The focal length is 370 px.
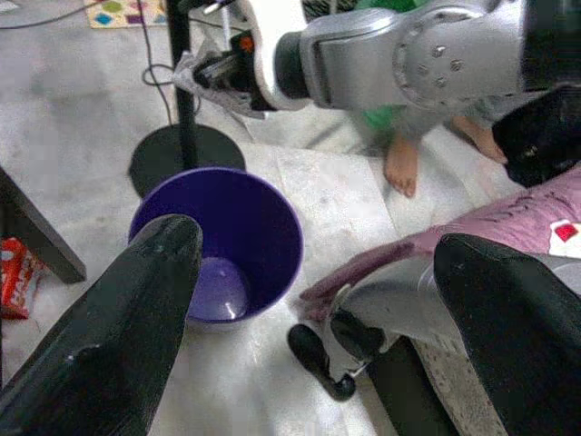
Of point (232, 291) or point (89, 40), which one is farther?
point (89, 40)

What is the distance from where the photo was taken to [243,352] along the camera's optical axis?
0.773 m

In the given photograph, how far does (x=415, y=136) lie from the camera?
1083 mm

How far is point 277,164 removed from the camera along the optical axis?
1.020 m

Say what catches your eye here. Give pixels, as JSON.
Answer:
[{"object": "purple bin", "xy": [237, 238]}]

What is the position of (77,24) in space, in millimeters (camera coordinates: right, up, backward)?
(-634, 563, -1072)

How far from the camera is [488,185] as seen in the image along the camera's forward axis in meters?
1.221

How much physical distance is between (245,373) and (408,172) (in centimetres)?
72.0

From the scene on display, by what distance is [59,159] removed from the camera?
34.69 inches

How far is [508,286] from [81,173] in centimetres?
98.3

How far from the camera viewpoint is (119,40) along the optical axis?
1.085m

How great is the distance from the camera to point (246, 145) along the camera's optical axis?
1.023 metres

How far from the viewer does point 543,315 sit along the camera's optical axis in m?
0.065

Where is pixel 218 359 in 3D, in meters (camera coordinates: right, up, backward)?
(-0.155, -0.295, -0.756)

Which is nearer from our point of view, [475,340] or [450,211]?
[475,340]

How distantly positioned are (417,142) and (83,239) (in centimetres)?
92.9

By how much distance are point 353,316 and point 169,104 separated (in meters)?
0.811
